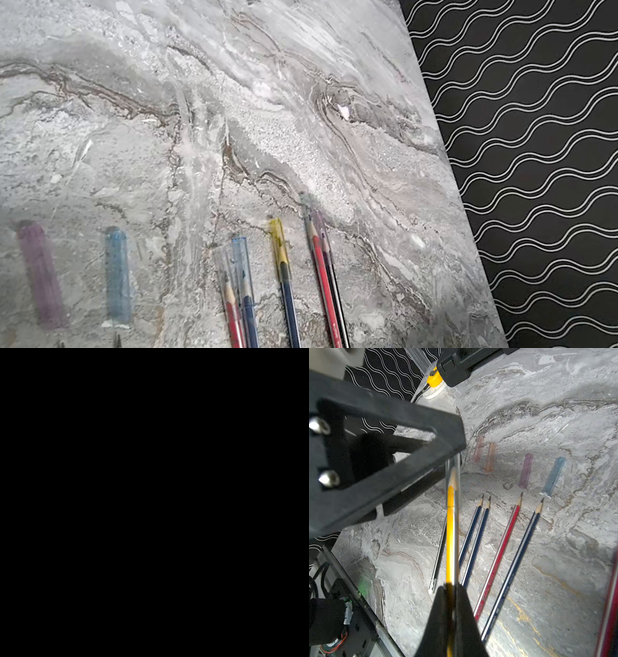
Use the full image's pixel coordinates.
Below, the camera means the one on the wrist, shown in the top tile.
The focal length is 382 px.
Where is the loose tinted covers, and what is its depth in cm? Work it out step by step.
Position in the image: (41, 275)
Endpoints: (29, 223), (55, 328)
Span in the image = √((55 - 29)² + (328 - 223)²) = 108 px
True span ≈ 4.8 cm
Distance = focal length × true span / span in the image = 382 × 4.8 / 108 = 17.0 cm
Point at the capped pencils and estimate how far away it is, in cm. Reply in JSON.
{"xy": [289, 301], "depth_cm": 28.4}
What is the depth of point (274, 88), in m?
0.35
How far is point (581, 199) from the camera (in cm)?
55.7
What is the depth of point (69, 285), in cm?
18.9
